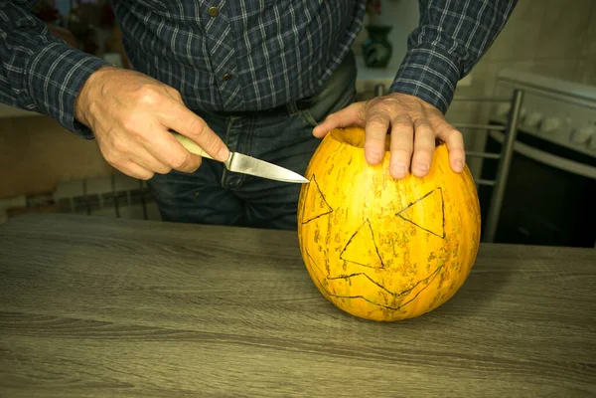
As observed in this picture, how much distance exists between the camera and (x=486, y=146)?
194 cm

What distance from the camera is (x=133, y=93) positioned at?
0.65 meters

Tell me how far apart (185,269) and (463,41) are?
2.07 feet

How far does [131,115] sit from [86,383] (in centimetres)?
34

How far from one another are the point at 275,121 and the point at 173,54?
249mm

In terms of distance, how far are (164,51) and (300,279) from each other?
514 millimetres

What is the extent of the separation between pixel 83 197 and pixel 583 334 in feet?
5.86

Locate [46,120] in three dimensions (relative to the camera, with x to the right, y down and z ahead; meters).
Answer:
(-0.96, -0.30, 1.83)

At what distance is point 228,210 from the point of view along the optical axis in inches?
44.8

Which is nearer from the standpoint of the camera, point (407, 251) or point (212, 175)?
point (407, 251)

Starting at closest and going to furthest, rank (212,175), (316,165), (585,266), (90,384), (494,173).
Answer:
(90,384)
(316,165)
(585,266)
(212,175)
(494,173)

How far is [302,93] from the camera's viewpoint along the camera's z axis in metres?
1.00

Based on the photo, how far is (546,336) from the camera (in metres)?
0.64

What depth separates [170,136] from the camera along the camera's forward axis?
66cm

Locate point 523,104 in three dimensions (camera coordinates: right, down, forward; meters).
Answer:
(0.83, -0.34, 1.75)

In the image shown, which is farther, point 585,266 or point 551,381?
point 585,266

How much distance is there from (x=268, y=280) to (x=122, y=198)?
139cm

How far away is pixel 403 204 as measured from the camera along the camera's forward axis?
0.60 meters

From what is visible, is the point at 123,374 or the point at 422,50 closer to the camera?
the point at 123,374

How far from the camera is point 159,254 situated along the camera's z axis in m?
0.86

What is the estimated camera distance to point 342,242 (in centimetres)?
63

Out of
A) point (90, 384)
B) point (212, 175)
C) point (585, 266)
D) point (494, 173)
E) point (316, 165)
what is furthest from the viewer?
point (494, 173)

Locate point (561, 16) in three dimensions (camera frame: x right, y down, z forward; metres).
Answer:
(1.05, -0.73, 1.90)
